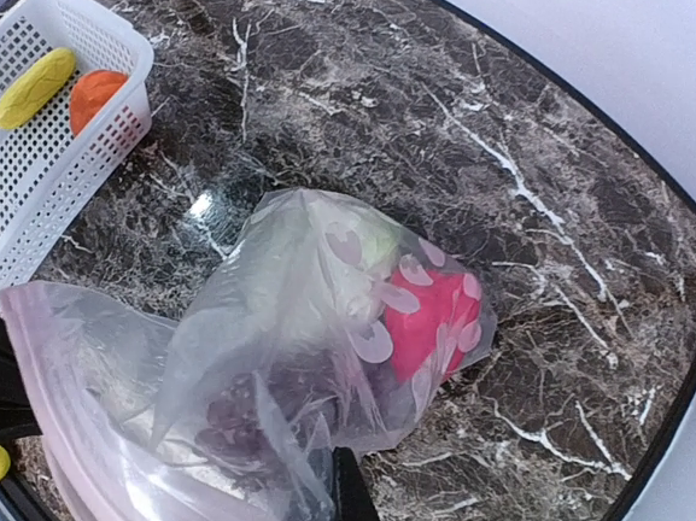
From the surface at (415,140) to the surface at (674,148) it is 304 millimeters.
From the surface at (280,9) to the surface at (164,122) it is 187 millimeters.
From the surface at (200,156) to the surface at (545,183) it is 336 millimeters.
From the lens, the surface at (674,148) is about 351 millimeters away.
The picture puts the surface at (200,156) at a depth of 370 millimeters.
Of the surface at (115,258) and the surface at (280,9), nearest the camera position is the surface at (115,258).
